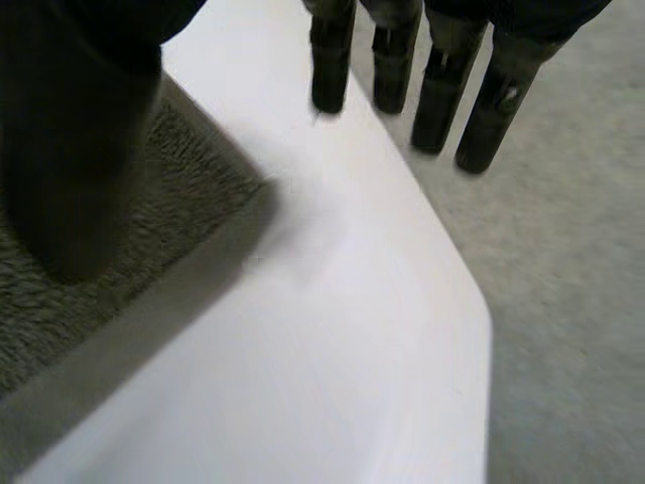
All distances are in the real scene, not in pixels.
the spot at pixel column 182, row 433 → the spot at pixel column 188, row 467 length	0.5 inches
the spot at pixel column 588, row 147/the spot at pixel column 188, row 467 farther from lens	the spot at pixel column 588, row 147
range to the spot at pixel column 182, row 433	5.9 inches
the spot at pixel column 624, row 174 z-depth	17.6 inches
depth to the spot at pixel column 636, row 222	18.1 inches
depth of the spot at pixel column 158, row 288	6.7 inches
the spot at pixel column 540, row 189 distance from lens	19.1 inches
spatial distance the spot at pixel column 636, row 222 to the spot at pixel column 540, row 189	4.3 inches
